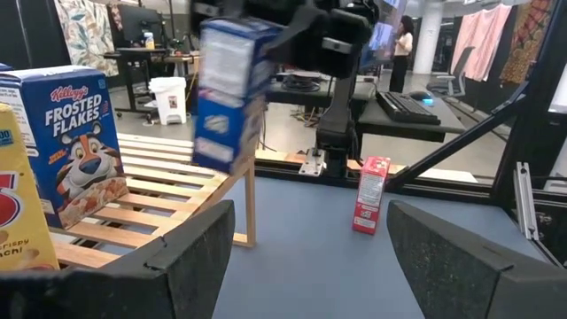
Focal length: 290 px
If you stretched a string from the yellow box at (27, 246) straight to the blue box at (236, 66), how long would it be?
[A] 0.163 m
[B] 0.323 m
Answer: [A] 0.163 m
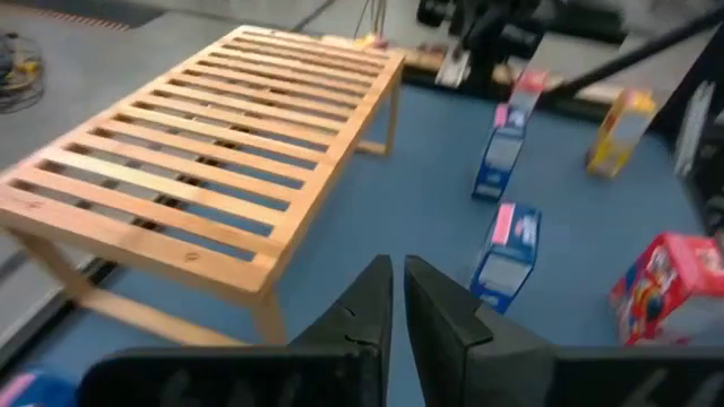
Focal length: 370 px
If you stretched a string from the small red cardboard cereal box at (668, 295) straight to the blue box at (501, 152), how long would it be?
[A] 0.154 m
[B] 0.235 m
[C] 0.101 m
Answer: [B] 0.235 m
